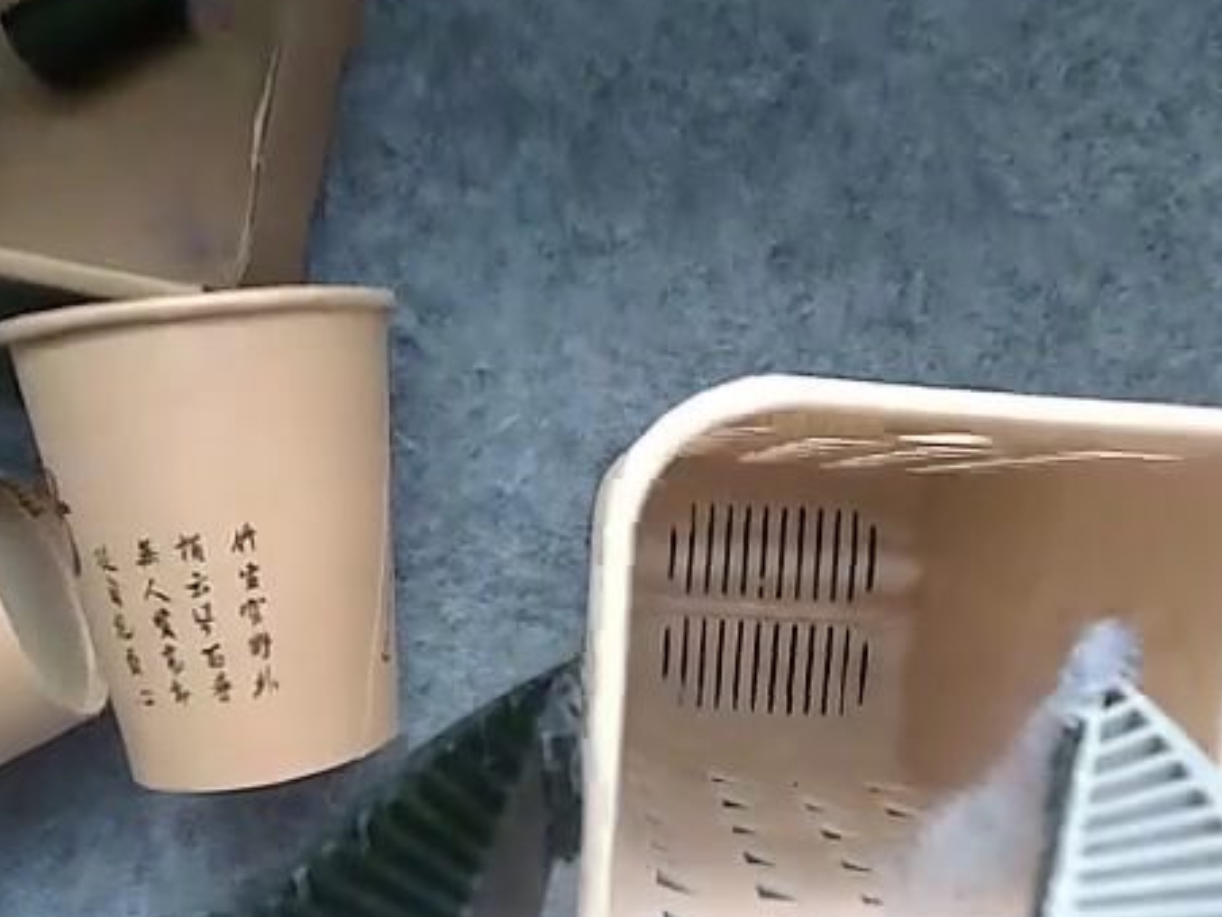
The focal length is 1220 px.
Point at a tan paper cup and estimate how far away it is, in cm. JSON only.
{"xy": [212, 428], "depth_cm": 21.3}
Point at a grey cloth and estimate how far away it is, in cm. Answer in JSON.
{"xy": [1036, 131], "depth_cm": 28.3}
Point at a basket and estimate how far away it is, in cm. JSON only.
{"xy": [850, 577], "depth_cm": 26.9}
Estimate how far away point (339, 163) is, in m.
0.28
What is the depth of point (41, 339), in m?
0.21
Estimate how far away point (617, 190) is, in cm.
28.0
